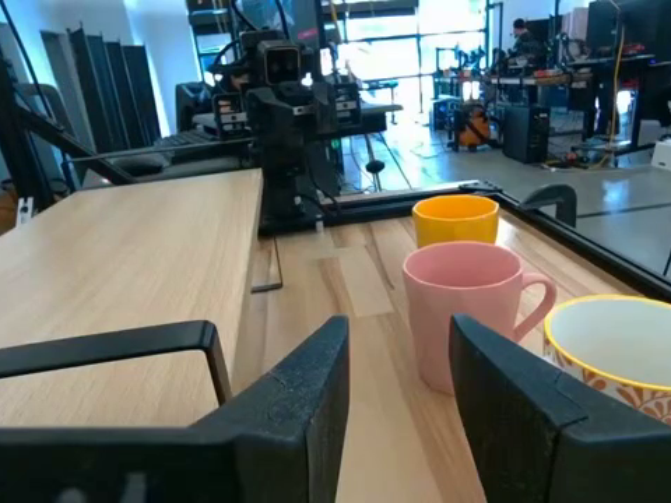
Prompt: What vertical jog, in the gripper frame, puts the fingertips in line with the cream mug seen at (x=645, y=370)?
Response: You'd move 9 centimetres down.

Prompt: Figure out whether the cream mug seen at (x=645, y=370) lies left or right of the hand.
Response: Right for the cream mug seen at (x=645, y=370).

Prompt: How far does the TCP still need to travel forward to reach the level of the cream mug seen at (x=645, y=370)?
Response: 11 centimetres.

